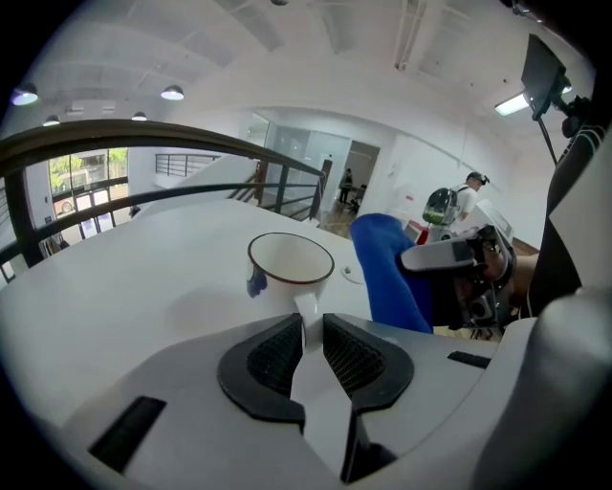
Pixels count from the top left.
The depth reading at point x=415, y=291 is 0.13 meters.
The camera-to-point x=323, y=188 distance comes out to 2.83 meters.
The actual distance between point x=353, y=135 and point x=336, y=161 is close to 0.99 meters.
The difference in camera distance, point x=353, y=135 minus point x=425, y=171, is 1.55 meters.
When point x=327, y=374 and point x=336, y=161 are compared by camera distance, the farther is point x=336, y=161.
